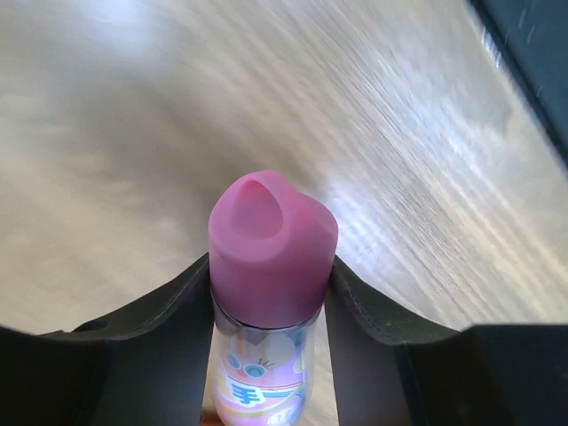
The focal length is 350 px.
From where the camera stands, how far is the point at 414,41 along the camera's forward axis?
164mm

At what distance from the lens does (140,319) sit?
3.12 inches

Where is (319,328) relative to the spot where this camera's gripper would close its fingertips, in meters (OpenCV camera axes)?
(0.028, 0.055, 0.082)

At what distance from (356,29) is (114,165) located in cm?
14.0

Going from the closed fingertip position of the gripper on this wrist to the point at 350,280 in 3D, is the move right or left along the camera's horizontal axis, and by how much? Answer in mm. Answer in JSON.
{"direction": "right", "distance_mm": 26}

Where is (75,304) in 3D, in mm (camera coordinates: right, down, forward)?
(-133, 55, 217)

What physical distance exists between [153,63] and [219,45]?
3.3cm

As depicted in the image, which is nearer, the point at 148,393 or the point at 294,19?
the point at 148,393

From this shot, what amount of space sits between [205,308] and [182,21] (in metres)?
0.13

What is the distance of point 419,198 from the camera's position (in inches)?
7.70

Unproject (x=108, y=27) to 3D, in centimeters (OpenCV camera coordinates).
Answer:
(-8.2, -8.7, 15.8)

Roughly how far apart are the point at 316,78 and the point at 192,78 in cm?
6.0

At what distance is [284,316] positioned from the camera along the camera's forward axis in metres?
0.12

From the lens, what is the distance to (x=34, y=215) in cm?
19.3

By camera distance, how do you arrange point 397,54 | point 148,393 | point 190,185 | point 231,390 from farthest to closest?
1. point 190,185
2. point 397,54
3. point 231,390
4. point 148,393

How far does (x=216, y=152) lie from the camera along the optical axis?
18.2cm

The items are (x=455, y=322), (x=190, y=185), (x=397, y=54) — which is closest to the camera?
(x=397, y=54)

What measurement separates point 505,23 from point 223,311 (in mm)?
182

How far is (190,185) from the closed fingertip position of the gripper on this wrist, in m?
0.07

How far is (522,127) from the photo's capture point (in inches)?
7.16

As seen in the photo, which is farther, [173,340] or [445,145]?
[445,145]

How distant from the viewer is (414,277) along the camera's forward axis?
216 millimetres

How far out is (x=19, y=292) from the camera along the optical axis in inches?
8.35

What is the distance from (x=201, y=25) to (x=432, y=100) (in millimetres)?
118

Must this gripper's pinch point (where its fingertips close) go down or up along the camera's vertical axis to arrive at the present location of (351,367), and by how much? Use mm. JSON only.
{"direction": "down", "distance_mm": 18}

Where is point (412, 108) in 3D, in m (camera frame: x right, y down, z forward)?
(0.064, -0.055, 0.176)
